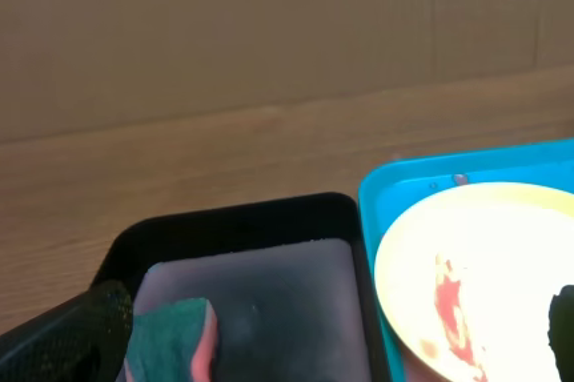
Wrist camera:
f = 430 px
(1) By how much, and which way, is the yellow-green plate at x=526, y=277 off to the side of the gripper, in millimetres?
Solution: right by 129 mm
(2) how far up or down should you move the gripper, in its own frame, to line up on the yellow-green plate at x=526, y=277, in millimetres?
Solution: down by 137 mm
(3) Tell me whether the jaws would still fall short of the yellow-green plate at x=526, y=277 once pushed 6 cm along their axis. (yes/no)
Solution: yes
